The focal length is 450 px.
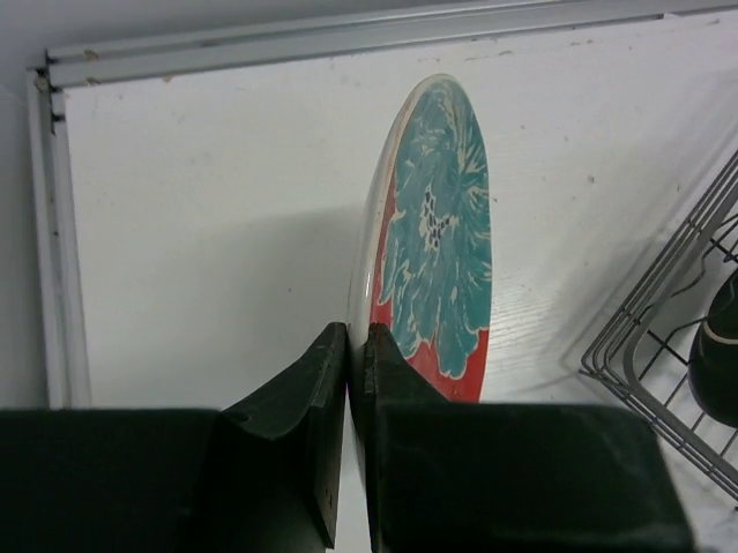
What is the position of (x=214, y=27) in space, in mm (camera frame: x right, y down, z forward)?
(-150, -242, 438)

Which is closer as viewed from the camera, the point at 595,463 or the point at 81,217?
the point at 595,463

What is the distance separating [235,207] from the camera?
391 millimetres

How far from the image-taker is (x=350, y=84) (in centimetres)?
42.0

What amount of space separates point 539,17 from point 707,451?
0.438m

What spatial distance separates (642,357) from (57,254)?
0.513 metres

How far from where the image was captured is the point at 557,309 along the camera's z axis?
15.56 inches

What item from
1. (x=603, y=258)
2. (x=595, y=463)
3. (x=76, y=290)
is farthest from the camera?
(x=603, y=258)

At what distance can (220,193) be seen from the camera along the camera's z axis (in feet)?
1.286

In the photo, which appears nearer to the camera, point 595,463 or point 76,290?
point 595,463

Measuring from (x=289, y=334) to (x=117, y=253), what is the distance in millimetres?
159

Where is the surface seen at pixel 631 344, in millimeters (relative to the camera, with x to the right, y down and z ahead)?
(232, 60, 393)

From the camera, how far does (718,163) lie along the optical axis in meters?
0.432

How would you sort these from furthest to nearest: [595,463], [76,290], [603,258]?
[603,258] → [76,290] → [595,463]

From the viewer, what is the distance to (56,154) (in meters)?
0.393

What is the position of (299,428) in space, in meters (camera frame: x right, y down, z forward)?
(-0.010, 0.022, 0.064)

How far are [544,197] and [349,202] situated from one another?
18.0 cm

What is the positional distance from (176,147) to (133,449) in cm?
41.4

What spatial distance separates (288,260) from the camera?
1.267 ft

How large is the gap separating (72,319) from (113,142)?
155 mm

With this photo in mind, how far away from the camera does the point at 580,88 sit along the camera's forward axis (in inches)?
17.22

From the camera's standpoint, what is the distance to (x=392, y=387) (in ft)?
0.295

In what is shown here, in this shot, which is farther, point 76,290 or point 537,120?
point 537,120
